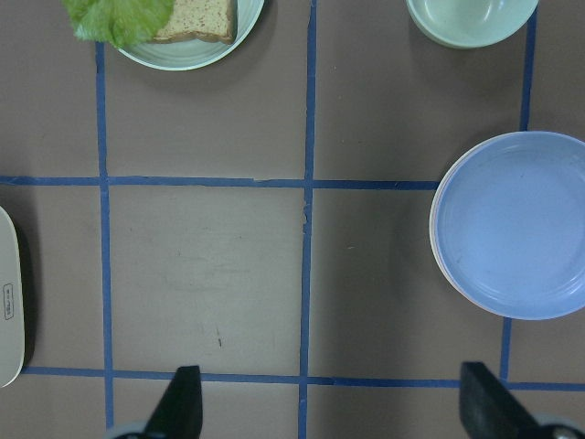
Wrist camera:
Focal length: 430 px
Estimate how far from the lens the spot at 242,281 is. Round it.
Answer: approximately 52 cm
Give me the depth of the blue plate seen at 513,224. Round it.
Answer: approximately 49 cm
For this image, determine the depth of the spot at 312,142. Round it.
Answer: approximately 49 cm
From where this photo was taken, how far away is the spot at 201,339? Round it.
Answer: approximately 53 cm
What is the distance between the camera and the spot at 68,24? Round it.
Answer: approximately 48 cm
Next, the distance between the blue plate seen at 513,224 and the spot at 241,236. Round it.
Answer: approximately 31 cm
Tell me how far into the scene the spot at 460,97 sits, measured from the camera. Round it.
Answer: approximately 48 cm
